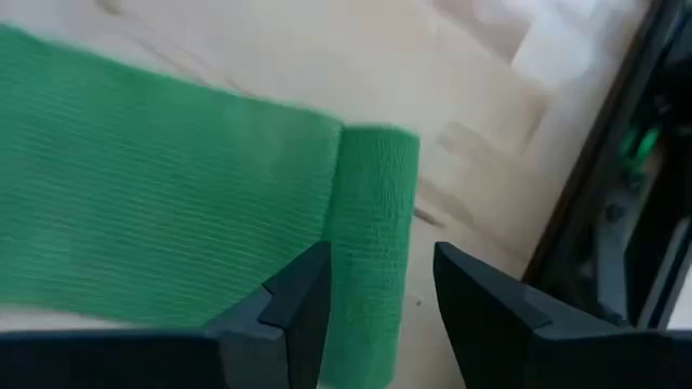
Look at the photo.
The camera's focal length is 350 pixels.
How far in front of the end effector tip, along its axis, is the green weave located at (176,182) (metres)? Approx. 0.037 metres.
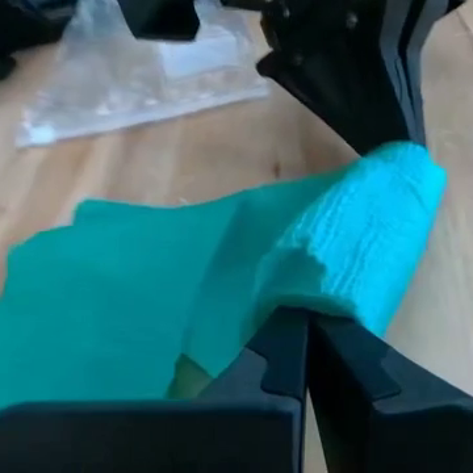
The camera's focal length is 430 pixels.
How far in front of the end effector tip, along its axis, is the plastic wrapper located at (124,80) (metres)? Approx. 0.215 metres.
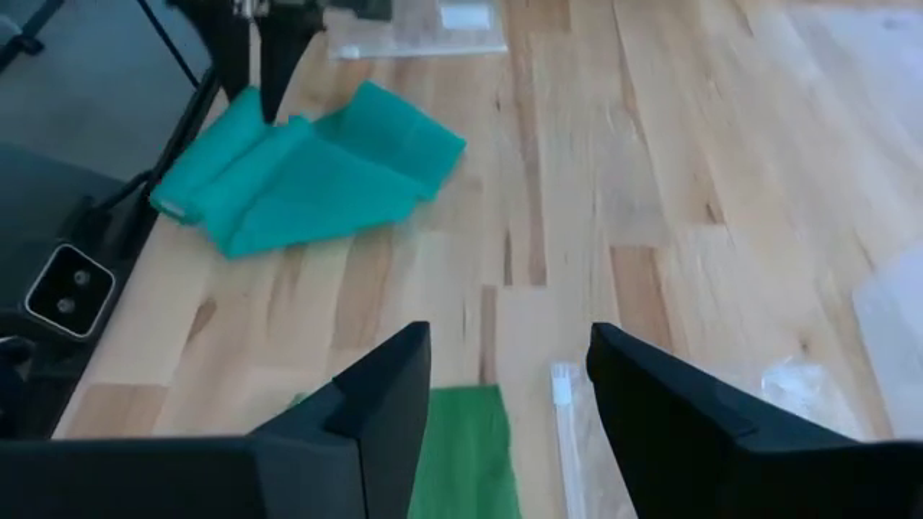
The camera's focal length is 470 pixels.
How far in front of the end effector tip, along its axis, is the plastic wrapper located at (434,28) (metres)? Approx. 0.397 metres.
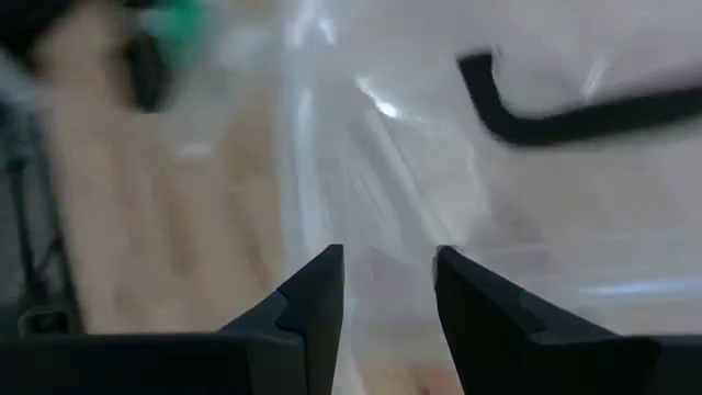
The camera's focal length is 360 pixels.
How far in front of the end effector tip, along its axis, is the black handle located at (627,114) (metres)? Approx. 0.140 metres.
